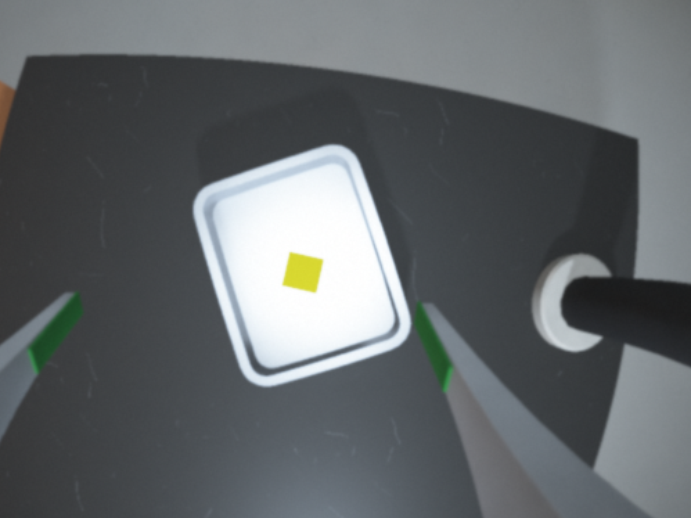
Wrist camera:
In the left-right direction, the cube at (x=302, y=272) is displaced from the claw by 2cm to the right.
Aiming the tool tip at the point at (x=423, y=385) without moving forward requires 13cm to the right and 19cm down.
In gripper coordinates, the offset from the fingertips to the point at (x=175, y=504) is 10cm to the left, 32cm down and 13cm forward.
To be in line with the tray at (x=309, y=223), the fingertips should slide 3cm to the right.
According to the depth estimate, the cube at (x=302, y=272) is 35cm from the camera.
